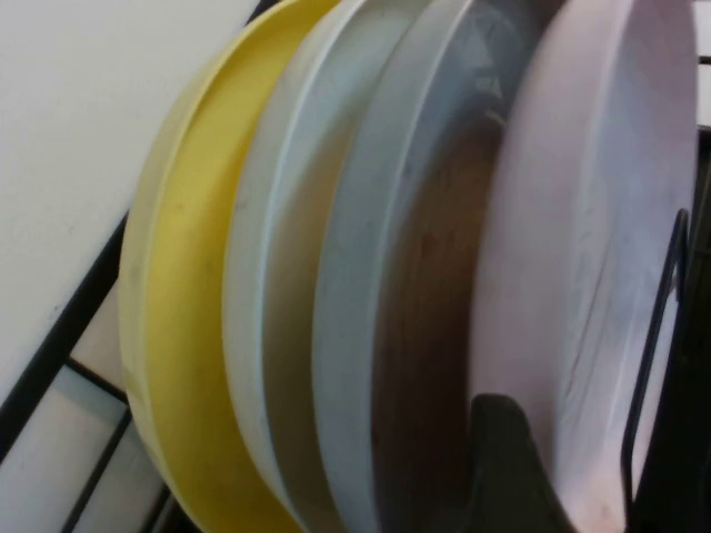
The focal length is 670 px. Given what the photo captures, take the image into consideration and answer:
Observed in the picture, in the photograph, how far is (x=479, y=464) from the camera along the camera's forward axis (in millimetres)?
89

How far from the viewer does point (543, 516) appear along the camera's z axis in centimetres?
7.7
